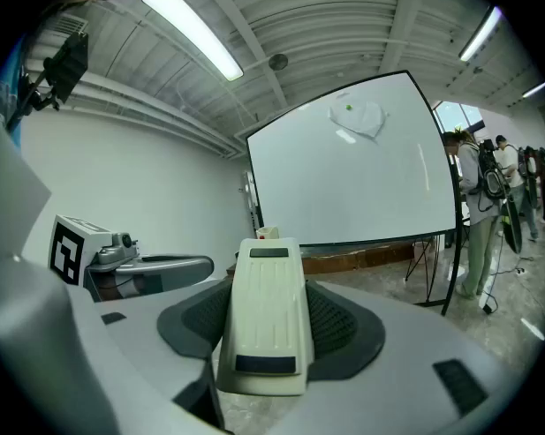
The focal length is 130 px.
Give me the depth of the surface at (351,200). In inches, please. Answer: 26.3 inches
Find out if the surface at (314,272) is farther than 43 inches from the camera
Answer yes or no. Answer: Yes
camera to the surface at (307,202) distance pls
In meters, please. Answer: 0.808 meters
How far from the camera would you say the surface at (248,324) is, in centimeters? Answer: 7.3 centimeters
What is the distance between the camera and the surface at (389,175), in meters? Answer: 0.536 meters
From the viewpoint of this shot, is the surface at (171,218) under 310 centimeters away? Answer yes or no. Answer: Yes
